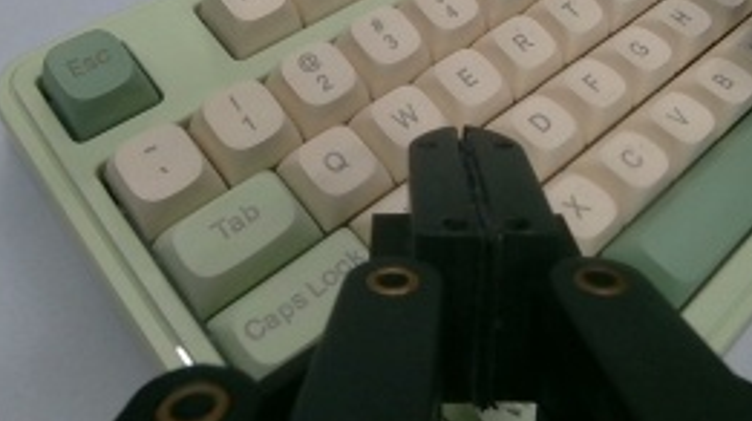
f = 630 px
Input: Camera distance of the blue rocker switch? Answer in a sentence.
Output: I don't see any blue rocker switch in this image.
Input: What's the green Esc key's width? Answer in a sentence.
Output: It's about 2.1 centimeters across.
